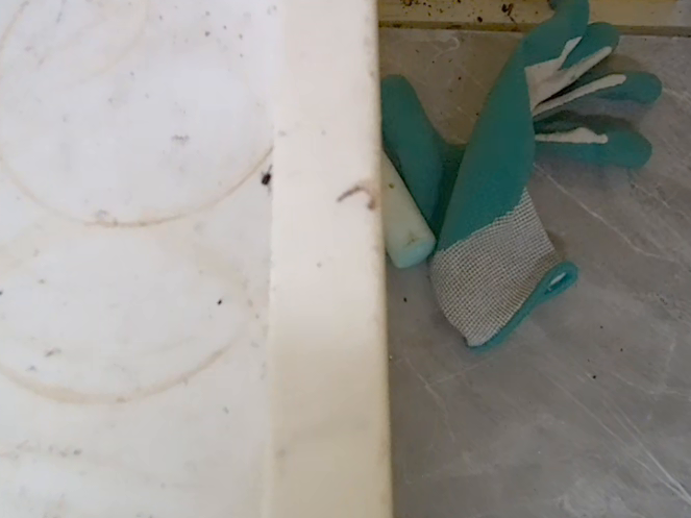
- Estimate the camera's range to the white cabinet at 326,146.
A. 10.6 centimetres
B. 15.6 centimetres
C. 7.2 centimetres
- A.
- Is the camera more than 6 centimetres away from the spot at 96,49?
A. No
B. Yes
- B.
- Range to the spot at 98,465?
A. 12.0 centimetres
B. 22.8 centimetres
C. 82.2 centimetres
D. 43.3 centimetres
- A.
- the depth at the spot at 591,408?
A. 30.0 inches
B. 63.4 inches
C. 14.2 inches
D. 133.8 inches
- C.
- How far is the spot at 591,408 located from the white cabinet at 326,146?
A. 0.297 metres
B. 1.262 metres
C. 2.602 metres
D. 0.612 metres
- A.
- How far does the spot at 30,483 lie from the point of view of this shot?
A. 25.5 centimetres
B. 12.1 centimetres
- B.
